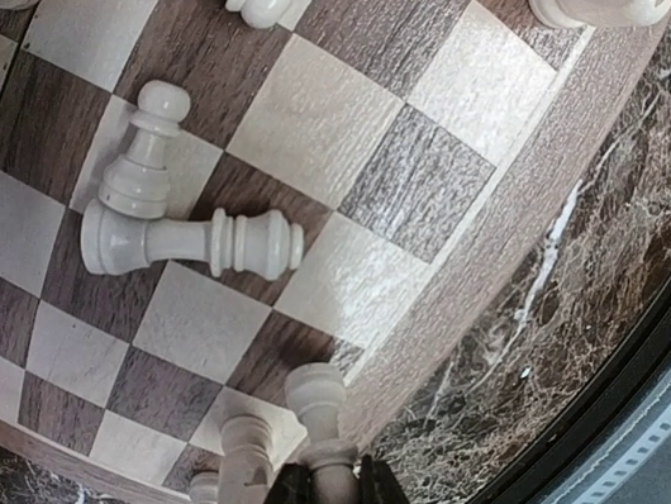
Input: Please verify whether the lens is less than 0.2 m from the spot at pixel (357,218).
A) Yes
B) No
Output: A
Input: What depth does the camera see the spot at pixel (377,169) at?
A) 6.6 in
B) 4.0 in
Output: B
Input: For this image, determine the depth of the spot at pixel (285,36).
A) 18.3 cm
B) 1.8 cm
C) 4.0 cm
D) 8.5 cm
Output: D
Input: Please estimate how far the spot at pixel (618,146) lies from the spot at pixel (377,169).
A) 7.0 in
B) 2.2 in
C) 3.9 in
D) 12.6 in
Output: C
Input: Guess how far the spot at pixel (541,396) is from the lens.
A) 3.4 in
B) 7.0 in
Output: B
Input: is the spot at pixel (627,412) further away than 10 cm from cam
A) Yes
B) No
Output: A
